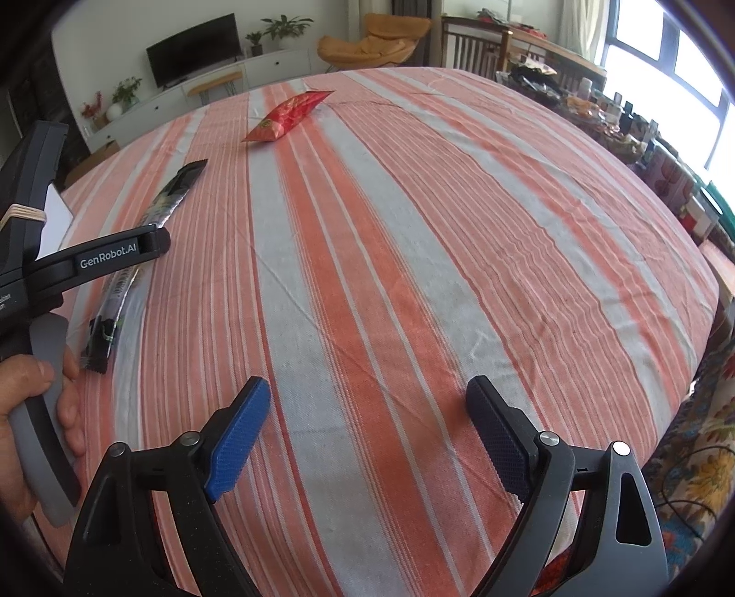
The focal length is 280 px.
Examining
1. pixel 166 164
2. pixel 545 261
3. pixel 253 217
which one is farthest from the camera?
pixel 166 164

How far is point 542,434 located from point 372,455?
2.58 inches

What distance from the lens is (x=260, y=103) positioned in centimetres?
34.5

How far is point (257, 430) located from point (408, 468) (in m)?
0.061

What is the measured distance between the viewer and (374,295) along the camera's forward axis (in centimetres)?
14.3

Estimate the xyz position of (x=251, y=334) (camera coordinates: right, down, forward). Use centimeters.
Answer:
(-5.6, 1.5, 13.4)

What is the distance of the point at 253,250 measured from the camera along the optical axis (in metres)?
0.165

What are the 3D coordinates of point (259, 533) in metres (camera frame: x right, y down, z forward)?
(-0.043, 0.096, 0.083)

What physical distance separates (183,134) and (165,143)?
0.110ft

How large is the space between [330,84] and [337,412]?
0.494m

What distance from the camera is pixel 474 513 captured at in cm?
8.5

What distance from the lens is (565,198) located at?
7.49 inches

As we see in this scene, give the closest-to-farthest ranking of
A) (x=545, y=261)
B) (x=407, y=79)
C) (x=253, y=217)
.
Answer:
1. (x=545, y=261)
2. (x=253, y=217)
3. (x=407, y=79)

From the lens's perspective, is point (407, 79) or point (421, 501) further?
point (407, 79)

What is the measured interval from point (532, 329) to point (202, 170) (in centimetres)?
31.1

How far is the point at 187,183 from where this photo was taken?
0.207m

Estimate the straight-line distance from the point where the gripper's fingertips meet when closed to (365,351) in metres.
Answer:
0.015

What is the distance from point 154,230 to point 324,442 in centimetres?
16.7

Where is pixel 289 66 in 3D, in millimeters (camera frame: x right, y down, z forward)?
(-663, -2127, 1816)

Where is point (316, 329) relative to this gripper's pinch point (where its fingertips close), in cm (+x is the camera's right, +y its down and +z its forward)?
(-2.3, -2.4, 0.5)

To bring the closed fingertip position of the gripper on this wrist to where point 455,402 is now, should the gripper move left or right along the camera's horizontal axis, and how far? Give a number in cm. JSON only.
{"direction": "right", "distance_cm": 3.8}

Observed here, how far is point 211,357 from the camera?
0.127m

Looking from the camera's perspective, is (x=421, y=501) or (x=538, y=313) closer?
(x=421, y=501)

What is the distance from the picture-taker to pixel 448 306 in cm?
13.8

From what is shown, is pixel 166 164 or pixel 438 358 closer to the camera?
pixel 438 358

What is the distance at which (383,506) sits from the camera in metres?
0.090

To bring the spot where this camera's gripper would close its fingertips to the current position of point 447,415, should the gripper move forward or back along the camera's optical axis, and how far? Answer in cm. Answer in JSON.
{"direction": "back", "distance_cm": 2.0}
